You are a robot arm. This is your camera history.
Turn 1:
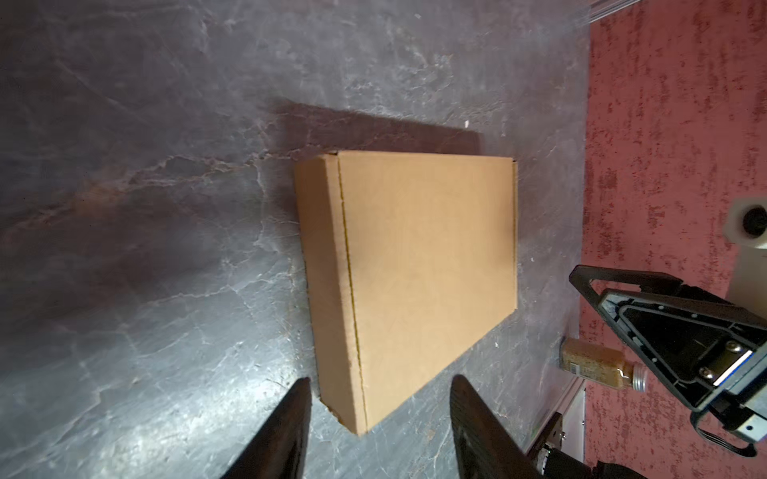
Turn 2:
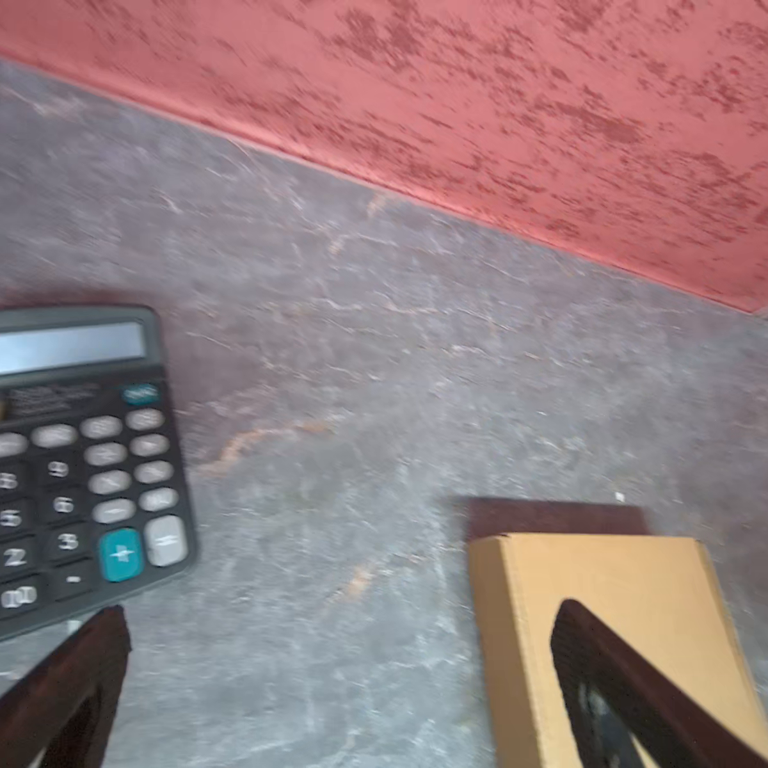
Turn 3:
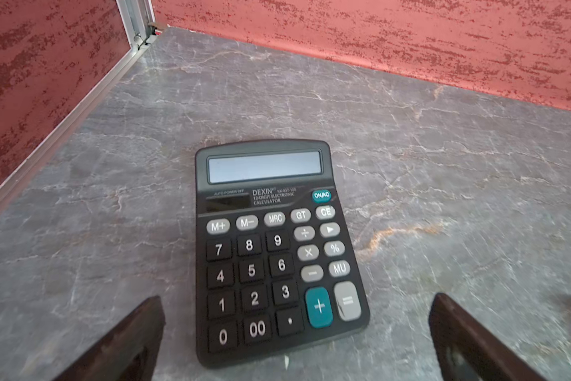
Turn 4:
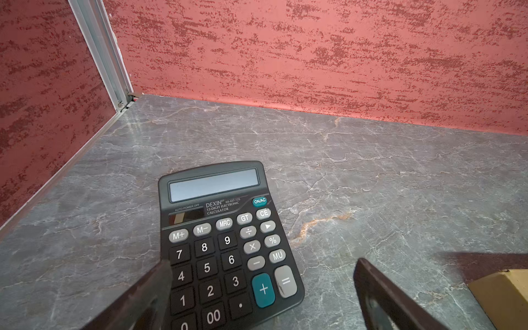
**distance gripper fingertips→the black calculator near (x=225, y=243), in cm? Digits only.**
9.3

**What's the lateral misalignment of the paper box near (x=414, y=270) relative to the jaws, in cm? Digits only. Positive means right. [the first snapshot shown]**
+2.3

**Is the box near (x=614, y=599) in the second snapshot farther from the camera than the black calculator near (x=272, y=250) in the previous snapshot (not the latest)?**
Yes.

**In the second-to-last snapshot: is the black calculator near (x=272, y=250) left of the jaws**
Yes.

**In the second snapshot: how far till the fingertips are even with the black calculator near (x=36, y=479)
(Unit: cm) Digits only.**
11.1

